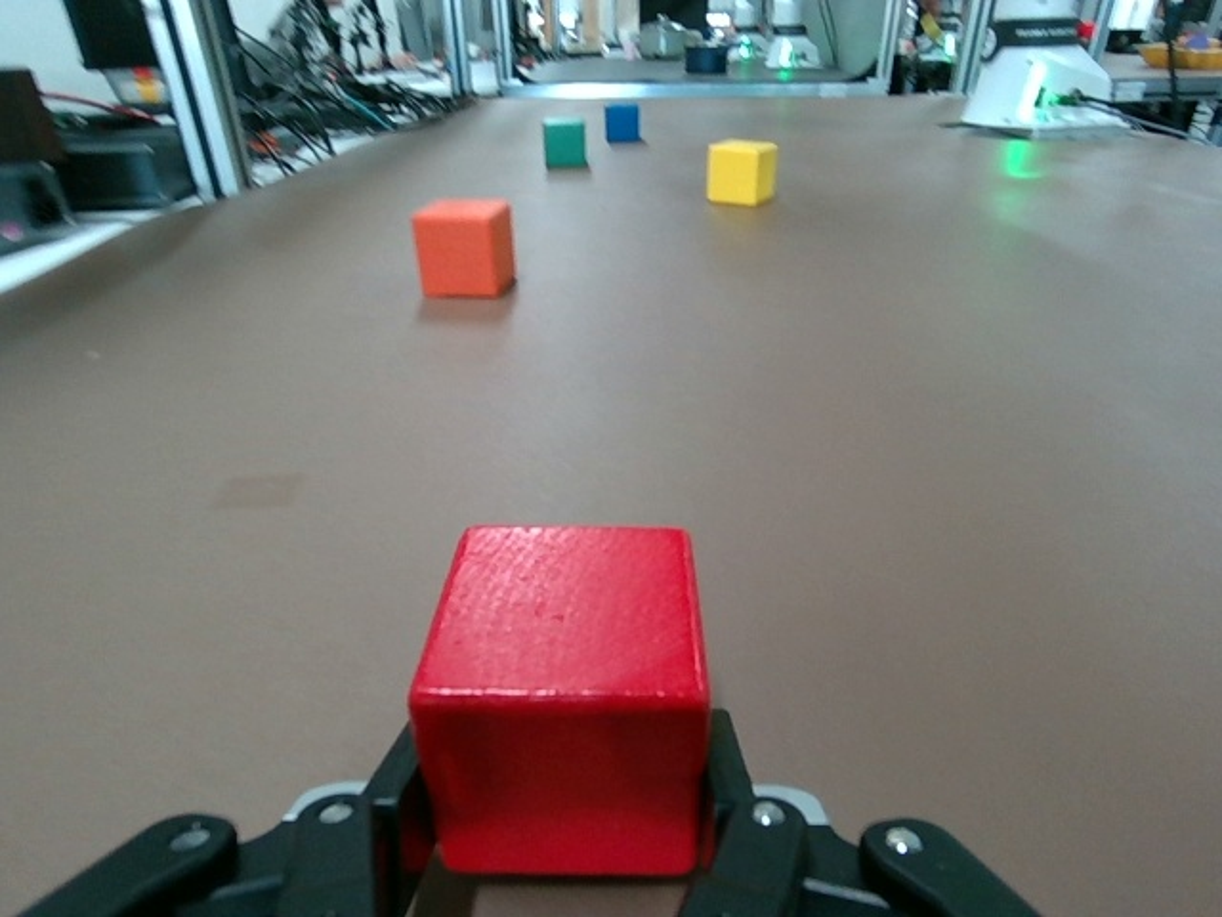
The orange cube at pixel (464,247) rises 5.0 centimeters from the table.
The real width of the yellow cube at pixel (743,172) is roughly 6.2 centimeters.
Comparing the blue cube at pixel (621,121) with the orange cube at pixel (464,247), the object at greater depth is the blue cube.
